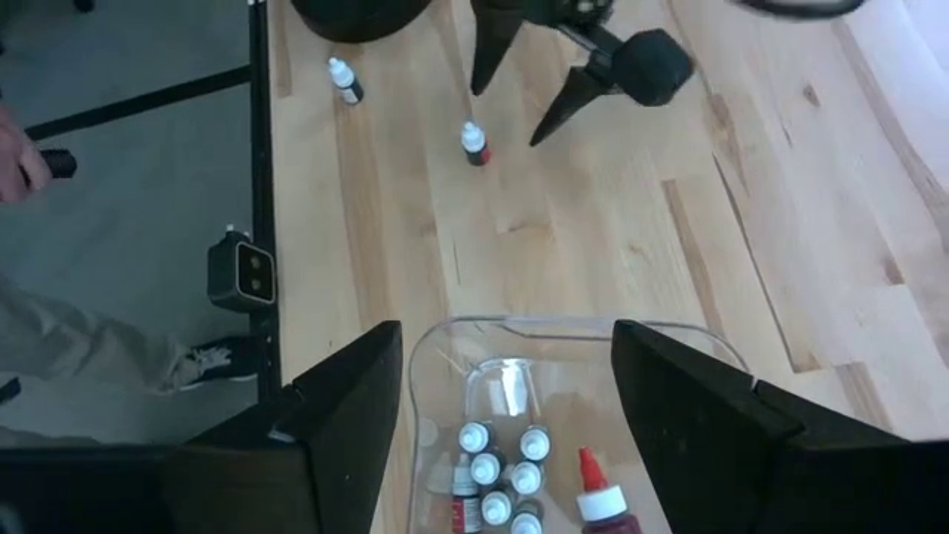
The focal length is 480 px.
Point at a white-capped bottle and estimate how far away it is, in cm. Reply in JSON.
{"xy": [347, 83], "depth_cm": 41.4}
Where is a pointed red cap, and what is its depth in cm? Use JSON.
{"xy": [595, 481], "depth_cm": 29.3}
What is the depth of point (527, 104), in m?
0.407
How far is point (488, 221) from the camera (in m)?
0.383
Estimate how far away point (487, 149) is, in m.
0.386
